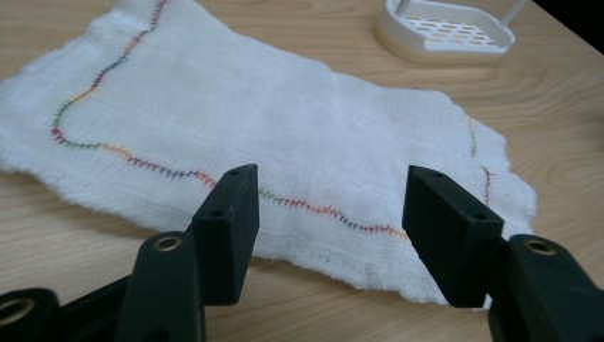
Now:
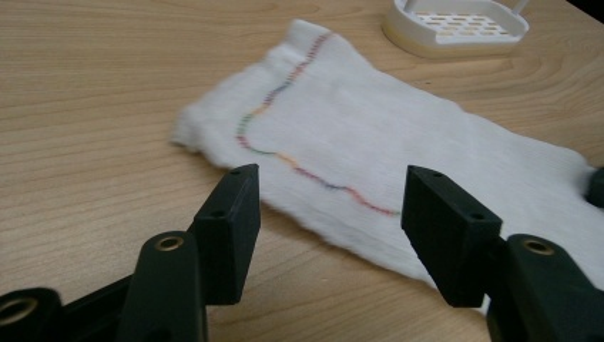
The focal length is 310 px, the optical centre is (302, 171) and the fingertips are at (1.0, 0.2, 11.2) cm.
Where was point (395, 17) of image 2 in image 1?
[385, 20]
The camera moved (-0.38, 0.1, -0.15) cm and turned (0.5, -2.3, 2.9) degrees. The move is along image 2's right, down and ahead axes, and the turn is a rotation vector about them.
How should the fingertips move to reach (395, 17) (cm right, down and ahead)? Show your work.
Match in image 1: (385, 20)
Lens distortion: small
Without the rotation = (385, 20) rotated by (-0.5, 2.3, -2.9) degrees = (390, 17)
Shift in x = 390 − 395 = -5 px, too small to triangulate
Estimated depth ≈ 26.6 cm
Right of the camera = (x − centre x) × depth / focal length = (395 − 302) × 26.6 / 310 = 8.0 cm
Down from the camera = (y − centre y) × depth / focal length = (17 − 171) × 26.6 / 310 = -13.2 cm
From the fingertips = (right, down, depth) − fingertips = (8.0, -13.2, 26.6) − (1.0, 0.2, 11.2) = (7.0, -13.4, 15.4) cm
Between the fingers? no
